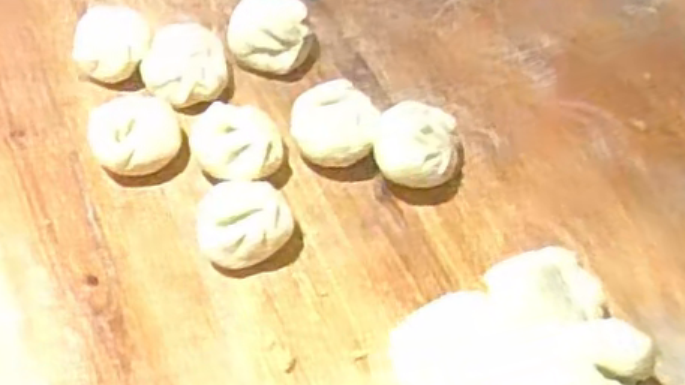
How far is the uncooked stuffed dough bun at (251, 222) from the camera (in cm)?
50.3
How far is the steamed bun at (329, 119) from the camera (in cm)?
53.4
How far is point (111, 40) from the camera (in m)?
0.561
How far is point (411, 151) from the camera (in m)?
0.504
